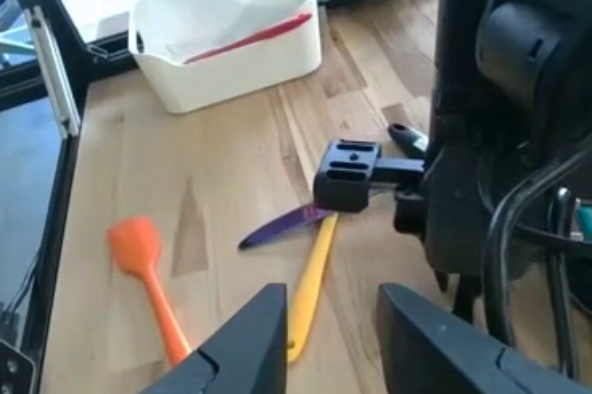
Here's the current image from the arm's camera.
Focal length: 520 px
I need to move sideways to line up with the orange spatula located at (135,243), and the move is 14.1 cm left.
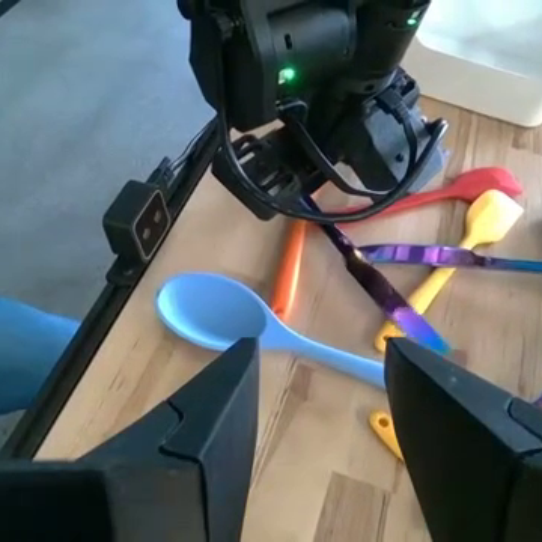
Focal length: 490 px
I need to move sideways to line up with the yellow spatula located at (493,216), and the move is 17.6 cm right.
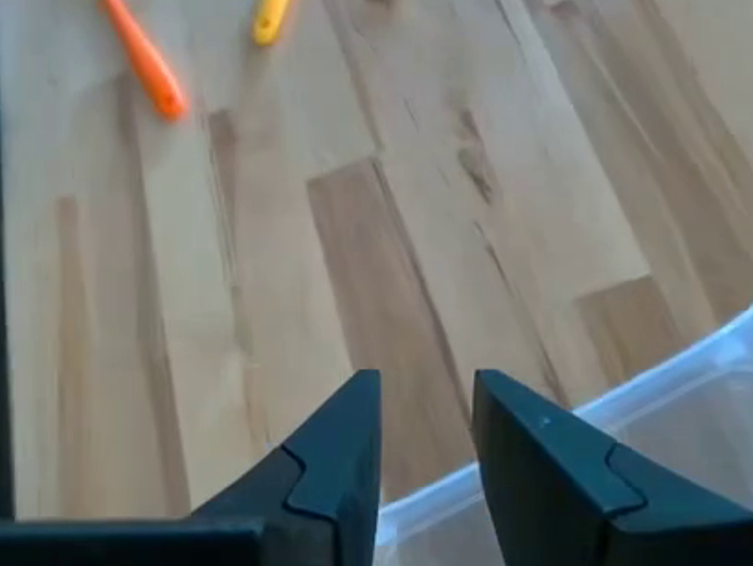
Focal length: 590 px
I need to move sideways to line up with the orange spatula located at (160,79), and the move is 13.5 cm left.
